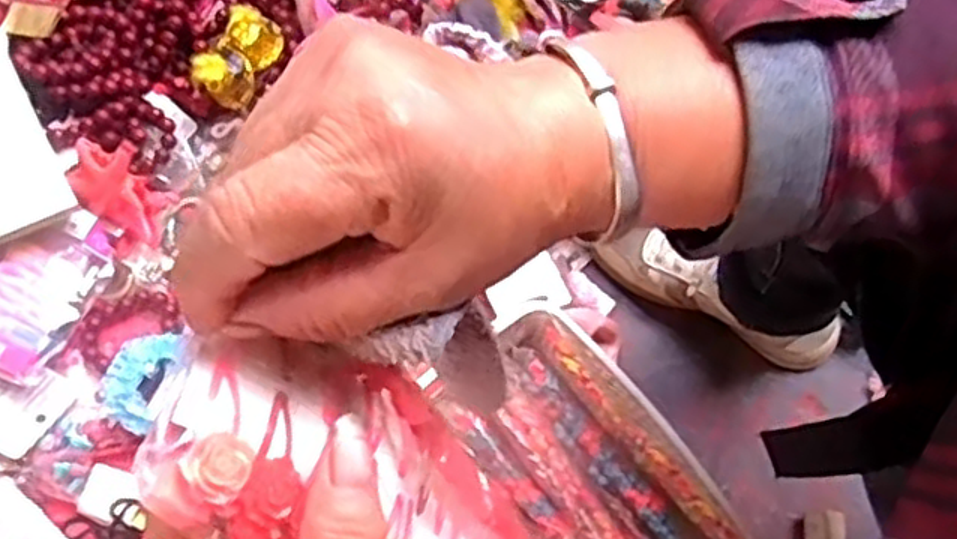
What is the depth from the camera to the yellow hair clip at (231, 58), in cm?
81.8
